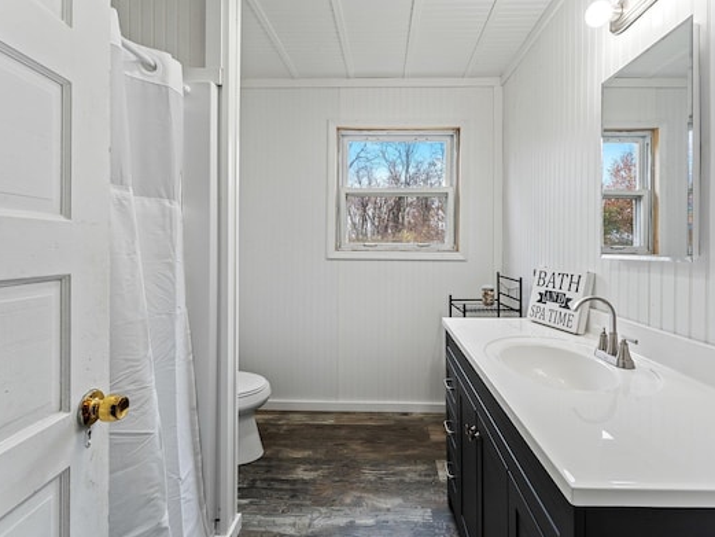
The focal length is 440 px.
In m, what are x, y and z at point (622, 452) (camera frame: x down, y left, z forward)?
(0.30, -0.44, 0.71)

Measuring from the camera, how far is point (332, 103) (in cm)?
303

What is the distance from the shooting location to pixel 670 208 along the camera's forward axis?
1217 millimetres

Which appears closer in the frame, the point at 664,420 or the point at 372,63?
the point at 664,420

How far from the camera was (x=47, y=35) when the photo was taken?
2.28ft

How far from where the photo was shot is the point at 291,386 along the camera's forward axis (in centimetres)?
314

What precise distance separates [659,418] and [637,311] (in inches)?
25.7

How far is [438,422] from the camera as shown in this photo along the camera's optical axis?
114 inches

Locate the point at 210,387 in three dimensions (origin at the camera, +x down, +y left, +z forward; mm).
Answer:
(447, 548, 1695)

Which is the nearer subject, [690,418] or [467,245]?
[690,418]

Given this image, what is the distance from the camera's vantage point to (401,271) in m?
3.05

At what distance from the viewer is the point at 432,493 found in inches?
82.3

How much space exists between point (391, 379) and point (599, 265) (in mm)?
1752

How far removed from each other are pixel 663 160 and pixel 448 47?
1.63 m

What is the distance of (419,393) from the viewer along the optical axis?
3070mm

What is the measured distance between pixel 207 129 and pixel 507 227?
2.00 m

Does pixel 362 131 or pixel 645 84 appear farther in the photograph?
pixel 362 131

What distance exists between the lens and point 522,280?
8.40ft

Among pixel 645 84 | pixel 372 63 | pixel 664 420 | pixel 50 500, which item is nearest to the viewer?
pixel 50 500

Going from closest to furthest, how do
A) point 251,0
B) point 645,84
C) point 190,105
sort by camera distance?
point 645,84
point 190,105
point 251,0

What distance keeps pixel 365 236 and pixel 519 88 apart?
1366 mm

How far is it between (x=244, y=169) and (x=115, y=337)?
2.06 metres

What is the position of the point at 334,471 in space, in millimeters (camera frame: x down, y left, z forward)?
(1044, 116, 2301)
